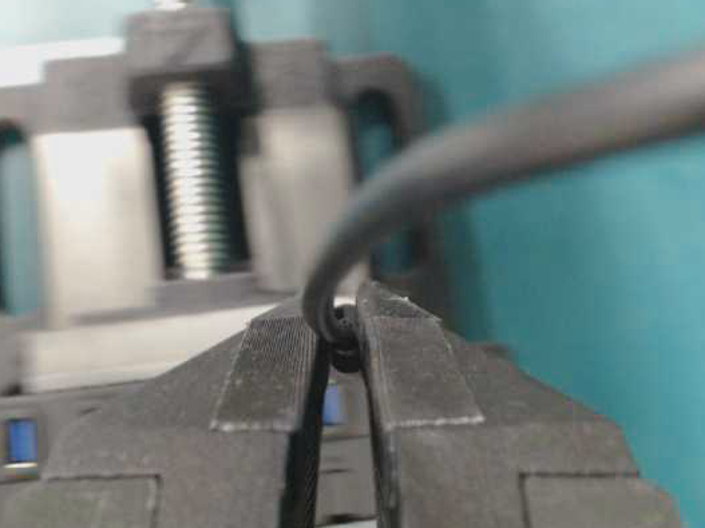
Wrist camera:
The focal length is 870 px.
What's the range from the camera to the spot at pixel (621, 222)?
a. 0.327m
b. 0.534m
a. 0.327m
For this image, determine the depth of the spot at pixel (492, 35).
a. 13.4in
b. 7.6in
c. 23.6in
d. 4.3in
a. 13.4in
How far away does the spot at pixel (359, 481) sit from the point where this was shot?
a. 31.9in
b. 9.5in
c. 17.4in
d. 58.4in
b. 9.5in
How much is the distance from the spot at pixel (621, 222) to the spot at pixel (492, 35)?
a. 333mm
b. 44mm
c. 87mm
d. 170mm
c. 87mm
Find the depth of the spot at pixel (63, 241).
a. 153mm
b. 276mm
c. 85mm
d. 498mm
b. 276mm
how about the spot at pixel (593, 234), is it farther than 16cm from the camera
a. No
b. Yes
b. Yes
